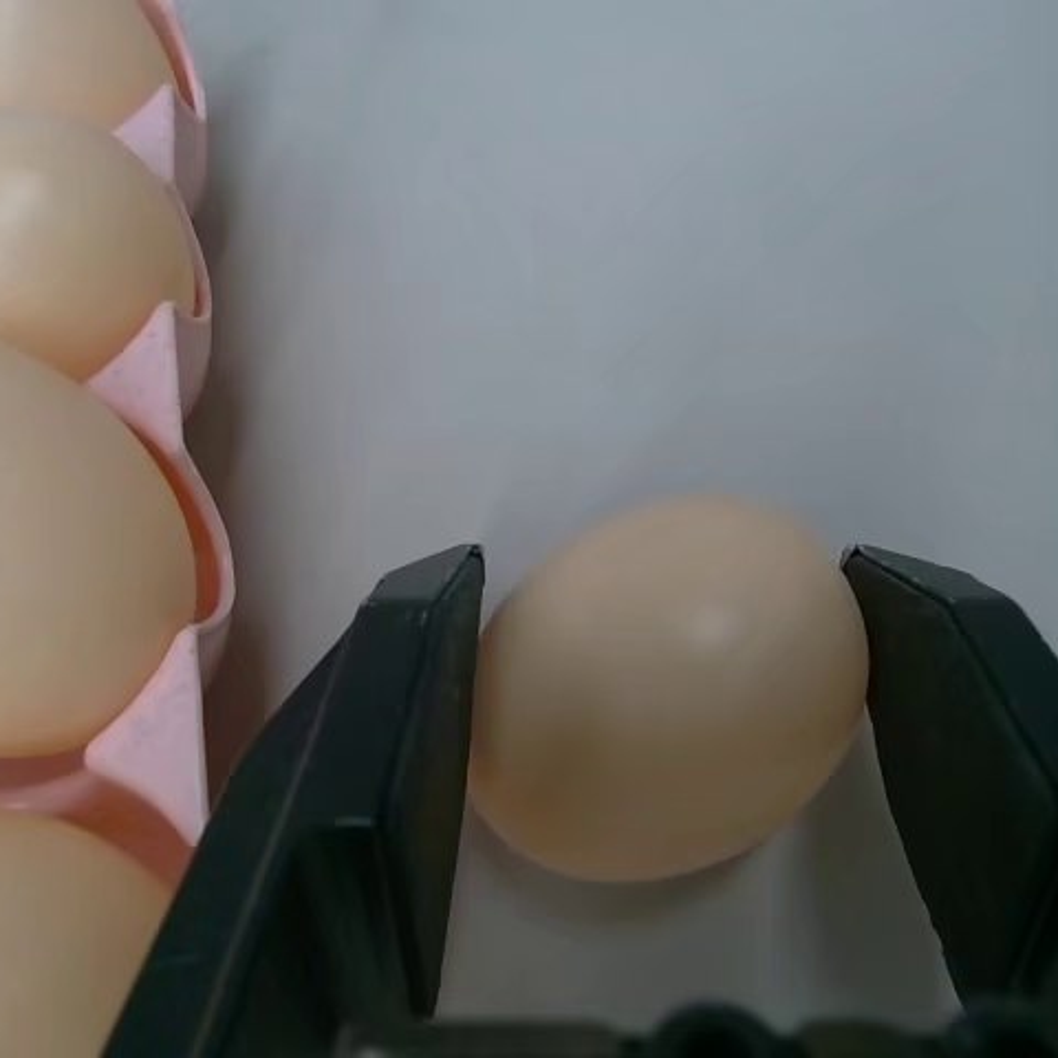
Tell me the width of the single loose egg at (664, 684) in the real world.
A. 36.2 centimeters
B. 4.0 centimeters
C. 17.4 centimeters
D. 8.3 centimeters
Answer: B.
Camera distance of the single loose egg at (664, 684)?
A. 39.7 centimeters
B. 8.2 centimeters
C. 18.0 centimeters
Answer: B.
